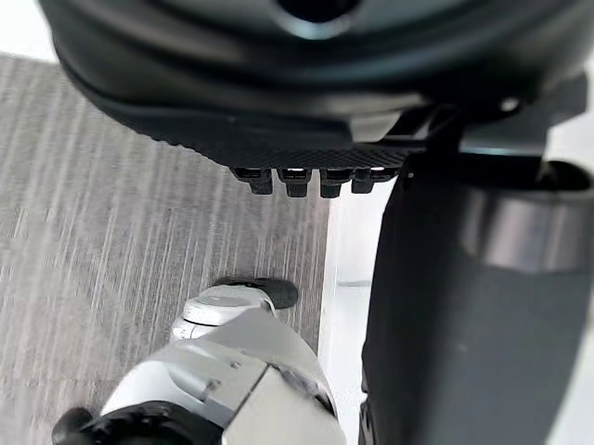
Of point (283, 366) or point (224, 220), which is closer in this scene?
point (283, 366)

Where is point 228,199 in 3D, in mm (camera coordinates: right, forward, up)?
(-184, 635, 85)

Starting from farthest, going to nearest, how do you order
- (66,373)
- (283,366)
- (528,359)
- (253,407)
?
(66,373), (283,366), (253,407), (528,359)

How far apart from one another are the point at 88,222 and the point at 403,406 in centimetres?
68.1

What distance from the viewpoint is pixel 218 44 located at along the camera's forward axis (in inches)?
1.62

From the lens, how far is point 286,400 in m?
0.118

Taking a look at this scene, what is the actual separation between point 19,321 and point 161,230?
29.2 cm

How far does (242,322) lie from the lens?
0.180 metres

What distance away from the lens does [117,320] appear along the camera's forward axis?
0.545 meters

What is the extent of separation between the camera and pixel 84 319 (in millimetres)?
531

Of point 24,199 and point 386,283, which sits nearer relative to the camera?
point 386,283

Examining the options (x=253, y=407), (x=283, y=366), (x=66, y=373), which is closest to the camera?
(x=253, y=407)

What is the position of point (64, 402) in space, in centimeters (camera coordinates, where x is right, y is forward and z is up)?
(-45.7, 50.9, -31.1)

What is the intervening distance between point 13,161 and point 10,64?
0.219 m

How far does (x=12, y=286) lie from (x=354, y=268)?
0.634 m

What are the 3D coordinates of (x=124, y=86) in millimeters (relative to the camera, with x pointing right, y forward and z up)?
(-32, 48, 26)

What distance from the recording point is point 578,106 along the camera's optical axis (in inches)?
1.68

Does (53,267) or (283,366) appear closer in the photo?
(283,366)

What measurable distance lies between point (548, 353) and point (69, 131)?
78.4 cm

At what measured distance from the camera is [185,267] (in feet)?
1.930

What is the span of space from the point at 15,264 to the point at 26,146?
23.3 cm

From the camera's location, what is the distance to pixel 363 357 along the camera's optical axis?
65 mm

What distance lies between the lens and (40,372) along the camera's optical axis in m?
0.501
